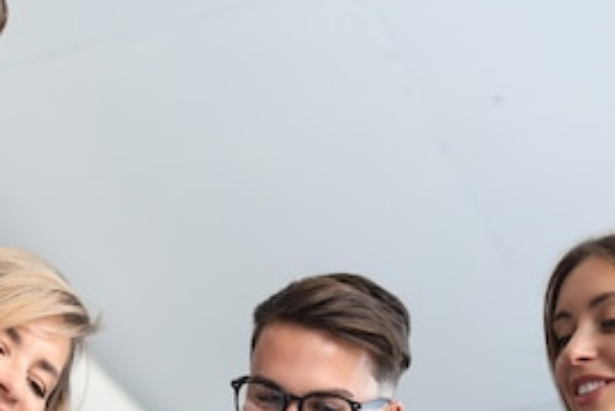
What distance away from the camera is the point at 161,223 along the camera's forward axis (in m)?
5.89

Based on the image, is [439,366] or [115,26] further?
[439,366]

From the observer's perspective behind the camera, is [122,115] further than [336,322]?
Yes

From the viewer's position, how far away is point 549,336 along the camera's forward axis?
2.95 meters

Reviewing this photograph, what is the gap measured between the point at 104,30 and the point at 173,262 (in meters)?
1.17

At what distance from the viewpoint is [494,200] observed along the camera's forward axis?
18.8ft

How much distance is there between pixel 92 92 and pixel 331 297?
2.15m

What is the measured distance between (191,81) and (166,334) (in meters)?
1.41

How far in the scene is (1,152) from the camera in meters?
5.66

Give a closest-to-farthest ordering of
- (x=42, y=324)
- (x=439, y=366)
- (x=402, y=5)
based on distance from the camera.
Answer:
(x=42, y=324)
(x=402, y=5)
(x=439, y=366)

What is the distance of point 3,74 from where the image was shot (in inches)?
210

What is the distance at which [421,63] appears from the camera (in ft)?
17.1

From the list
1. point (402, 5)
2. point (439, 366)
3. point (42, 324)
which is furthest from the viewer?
point (439, 366)

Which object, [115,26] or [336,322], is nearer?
[336,322]

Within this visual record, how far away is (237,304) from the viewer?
626cm

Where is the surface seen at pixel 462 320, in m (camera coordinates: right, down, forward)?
(0.54, 0.40, 6.29)

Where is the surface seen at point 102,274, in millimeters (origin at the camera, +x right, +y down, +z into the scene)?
(-699, 234, 6170)

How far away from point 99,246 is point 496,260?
4.32 feet

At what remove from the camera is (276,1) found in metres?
5.05

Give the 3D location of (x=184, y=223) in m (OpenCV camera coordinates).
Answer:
(-0.40, 0.06, 5.88)

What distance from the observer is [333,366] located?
10.9ft

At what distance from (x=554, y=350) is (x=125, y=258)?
3.30 meters

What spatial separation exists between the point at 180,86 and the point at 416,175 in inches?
32.2
